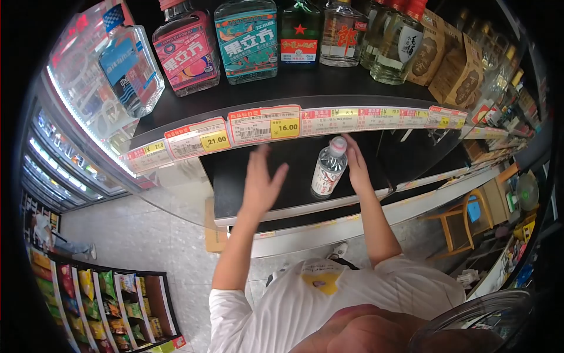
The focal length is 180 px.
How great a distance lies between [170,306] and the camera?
1.202 meters

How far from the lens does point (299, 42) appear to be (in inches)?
6.98

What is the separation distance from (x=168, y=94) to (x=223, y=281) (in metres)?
0.408

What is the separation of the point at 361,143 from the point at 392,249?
1.182 feet

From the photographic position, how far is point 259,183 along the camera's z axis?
0.384m

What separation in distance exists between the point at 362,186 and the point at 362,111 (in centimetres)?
27.3

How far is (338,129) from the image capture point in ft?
0.620

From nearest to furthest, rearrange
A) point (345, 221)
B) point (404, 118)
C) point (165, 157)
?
1. point (165, 157)
2. point (404, 118)
3. point (345, 221)

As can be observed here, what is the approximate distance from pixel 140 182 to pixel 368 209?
7.979ft

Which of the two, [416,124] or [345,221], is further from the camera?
[345,221]

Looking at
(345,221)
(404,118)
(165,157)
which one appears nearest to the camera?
(165,157)

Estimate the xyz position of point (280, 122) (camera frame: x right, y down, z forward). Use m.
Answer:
(-0.015, -0.059, 0.169)

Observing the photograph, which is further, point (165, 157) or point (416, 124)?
point (416, 124)

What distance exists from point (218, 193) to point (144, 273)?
1.836 meters

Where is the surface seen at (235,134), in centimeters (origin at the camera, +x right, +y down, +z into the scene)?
(-6.0, -4.7, 16.6)

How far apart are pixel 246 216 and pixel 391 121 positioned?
32.5 cm

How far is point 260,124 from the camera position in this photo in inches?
6.56

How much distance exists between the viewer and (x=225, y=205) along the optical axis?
492 mm

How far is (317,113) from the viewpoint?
17.1 cm

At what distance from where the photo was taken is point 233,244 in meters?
0.368

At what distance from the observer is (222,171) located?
530 millimetres

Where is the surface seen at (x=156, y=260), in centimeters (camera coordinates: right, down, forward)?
(-153.6, 85.3, 139.5)
